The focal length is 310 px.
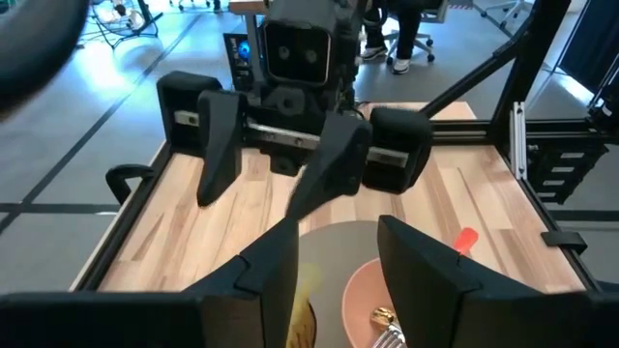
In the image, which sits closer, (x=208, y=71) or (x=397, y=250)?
(x=397, y=250)

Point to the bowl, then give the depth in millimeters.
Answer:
(368, 309), 409 millimeters

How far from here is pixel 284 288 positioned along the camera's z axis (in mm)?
82

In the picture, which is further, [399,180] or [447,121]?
[447,121]

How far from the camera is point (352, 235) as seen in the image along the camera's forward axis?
20.66 inches

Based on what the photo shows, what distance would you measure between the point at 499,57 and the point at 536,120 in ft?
0.796

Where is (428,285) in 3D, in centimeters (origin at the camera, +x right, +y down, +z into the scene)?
(2.7, 2.5, 7.1)

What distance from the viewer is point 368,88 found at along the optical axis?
2.628 metres

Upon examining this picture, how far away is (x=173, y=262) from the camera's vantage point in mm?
502

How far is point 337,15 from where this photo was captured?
0.659ft

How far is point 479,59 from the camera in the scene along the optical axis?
2929 mm

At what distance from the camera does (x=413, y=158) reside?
0.685 ft

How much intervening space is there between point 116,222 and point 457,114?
0.765 meters

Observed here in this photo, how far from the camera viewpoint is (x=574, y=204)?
1670mm

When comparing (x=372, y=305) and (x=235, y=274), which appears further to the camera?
(x=372, y=305)

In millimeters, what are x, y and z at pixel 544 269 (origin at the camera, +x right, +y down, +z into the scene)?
(347, 138, 463)

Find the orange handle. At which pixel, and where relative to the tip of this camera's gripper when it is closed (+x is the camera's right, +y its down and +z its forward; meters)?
[466, 238], offset (0.181, 0.056, 0.274)

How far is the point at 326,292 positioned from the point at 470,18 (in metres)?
4.330

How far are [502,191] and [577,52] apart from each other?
9.391ft
